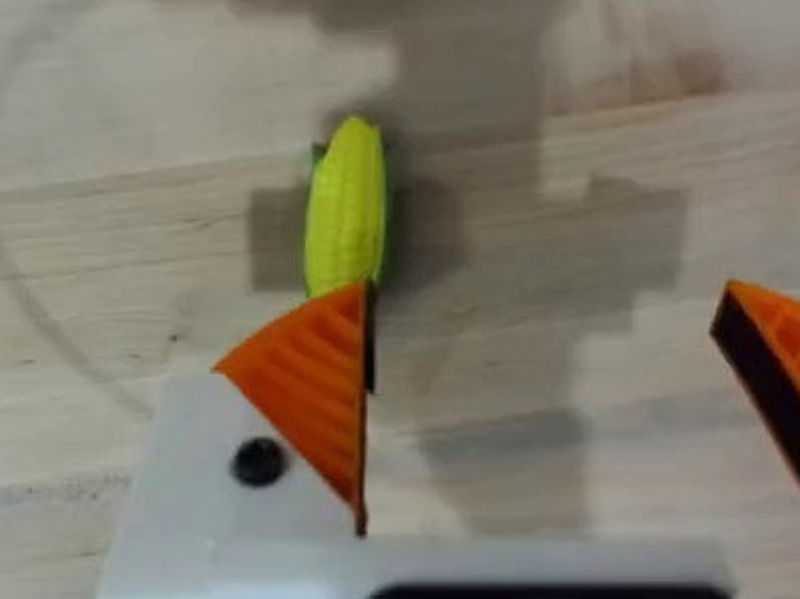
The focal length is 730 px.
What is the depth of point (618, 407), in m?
0.343
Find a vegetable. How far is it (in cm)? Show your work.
Position in the image: (344, 208)
Endpoints: (306, 206), (388, 206)
Apparent span = 388 - 306 = 82 px
True span ~ 3.3 cm
Depth = focal length * true span / apparent span = 730 * 3.3 / 82 = 29.4 cm
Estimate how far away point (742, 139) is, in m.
0.312
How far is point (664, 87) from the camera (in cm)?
30.6
